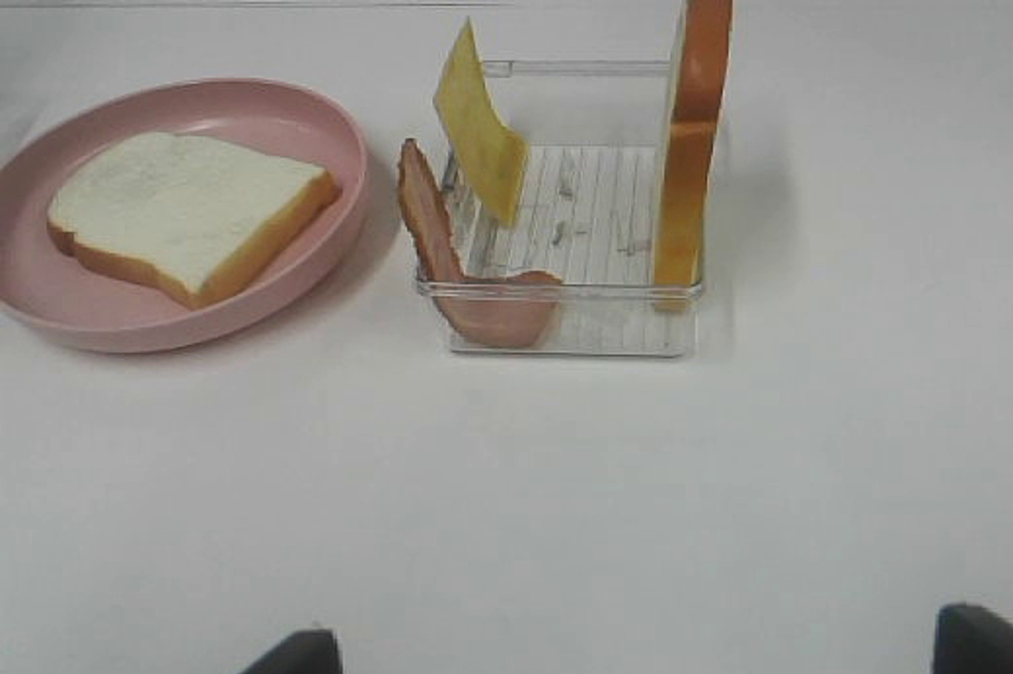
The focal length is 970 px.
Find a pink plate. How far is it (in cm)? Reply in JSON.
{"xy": [88, 310], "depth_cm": 48.9}
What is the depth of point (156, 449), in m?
0.440
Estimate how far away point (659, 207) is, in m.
0.437
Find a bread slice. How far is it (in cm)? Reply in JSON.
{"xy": [184, 215], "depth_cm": 49.8}
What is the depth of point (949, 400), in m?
0.447
